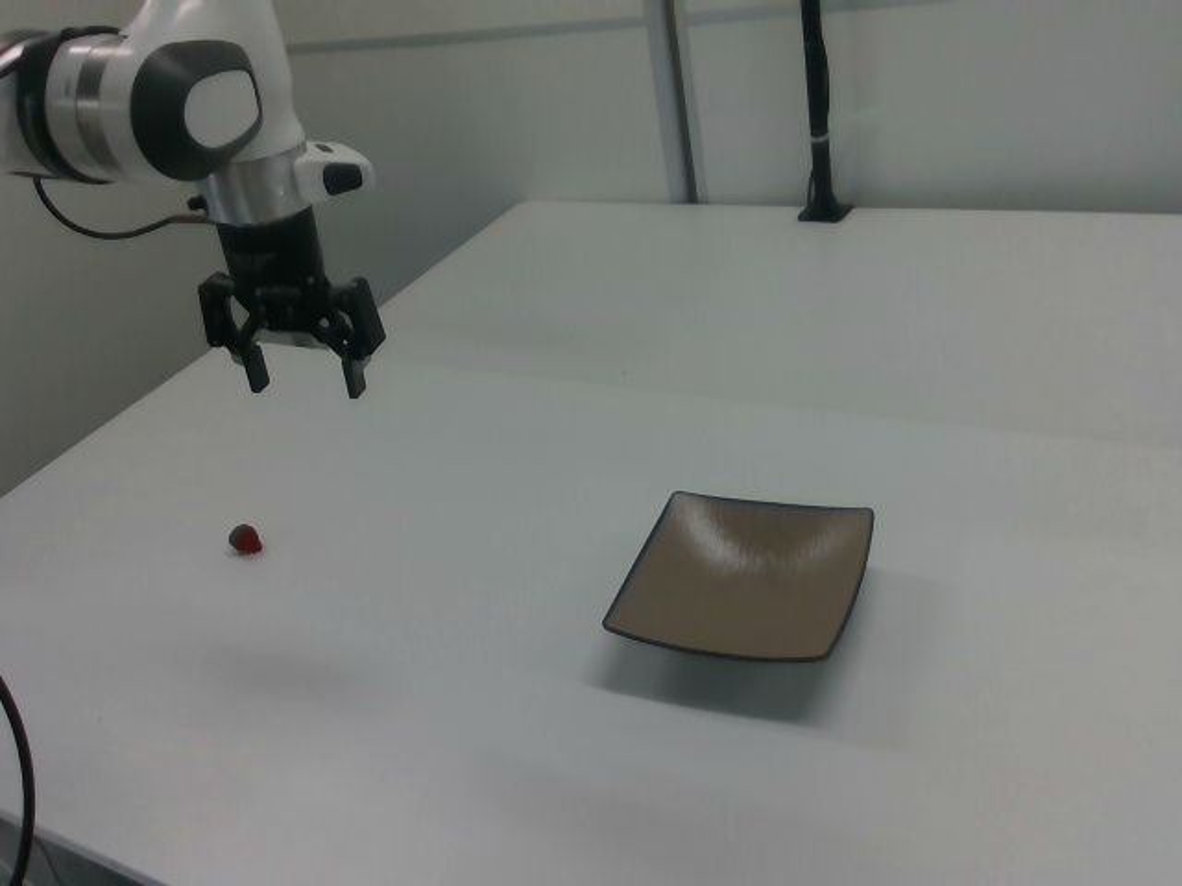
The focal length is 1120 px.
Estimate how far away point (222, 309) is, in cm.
94.4
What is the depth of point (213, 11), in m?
0.762
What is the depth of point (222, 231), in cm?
87.3
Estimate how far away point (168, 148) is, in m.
0.729
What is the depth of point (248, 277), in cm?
88.1
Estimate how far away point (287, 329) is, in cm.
93.2
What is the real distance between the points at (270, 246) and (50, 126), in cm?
17.7
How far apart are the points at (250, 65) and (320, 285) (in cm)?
18.3
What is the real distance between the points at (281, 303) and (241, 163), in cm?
13.2
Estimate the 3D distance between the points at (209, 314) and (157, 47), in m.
0.266
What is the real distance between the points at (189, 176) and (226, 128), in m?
0.041
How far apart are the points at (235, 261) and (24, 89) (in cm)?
19.1
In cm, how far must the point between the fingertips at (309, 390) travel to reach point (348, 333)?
7.1
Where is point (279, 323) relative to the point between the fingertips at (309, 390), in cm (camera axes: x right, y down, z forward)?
-1.3, -5.3, -4.5
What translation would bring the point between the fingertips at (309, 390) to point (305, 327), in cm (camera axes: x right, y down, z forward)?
1.1, -4.9, -5.7
